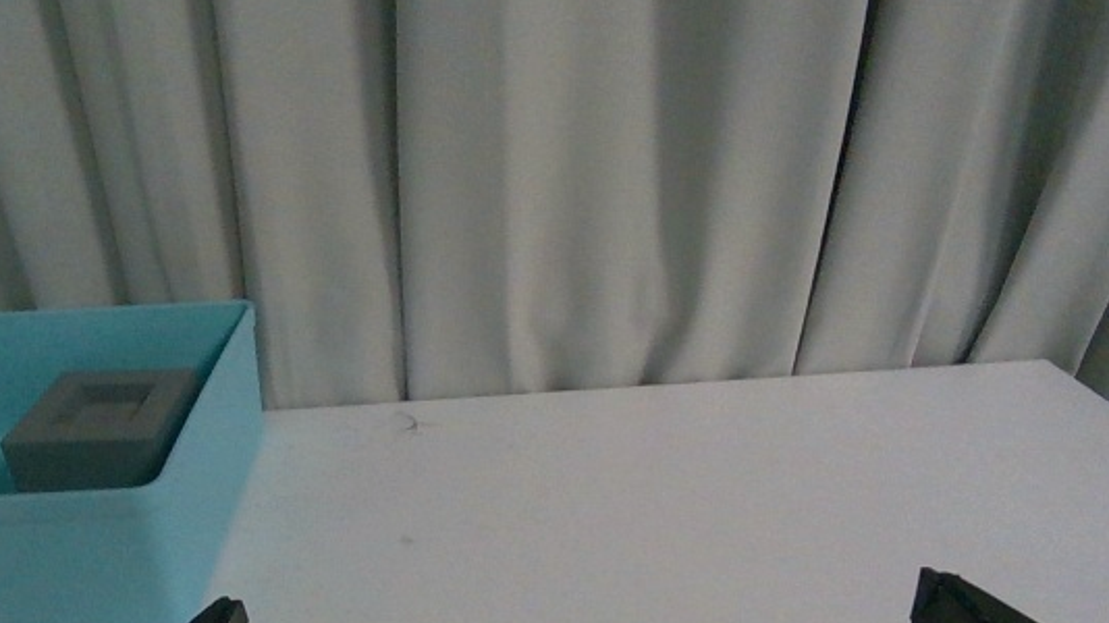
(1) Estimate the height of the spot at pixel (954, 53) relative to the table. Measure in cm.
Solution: 25.5
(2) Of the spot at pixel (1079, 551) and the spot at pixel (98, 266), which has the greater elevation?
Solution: spot at pixel (98, 266)
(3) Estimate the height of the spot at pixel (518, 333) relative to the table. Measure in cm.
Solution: 6.0
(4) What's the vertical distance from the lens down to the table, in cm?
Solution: 34.0
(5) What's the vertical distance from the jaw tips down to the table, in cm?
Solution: 26.8
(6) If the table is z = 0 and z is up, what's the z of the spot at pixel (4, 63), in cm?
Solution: 27.1
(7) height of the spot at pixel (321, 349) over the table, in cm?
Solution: 5.4
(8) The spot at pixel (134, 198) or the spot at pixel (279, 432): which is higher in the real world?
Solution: spot at pixel (134, 198)
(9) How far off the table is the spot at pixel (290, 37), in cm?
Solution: 27.9
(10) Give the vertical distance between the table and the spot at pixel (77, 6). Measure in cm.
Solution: 30.1
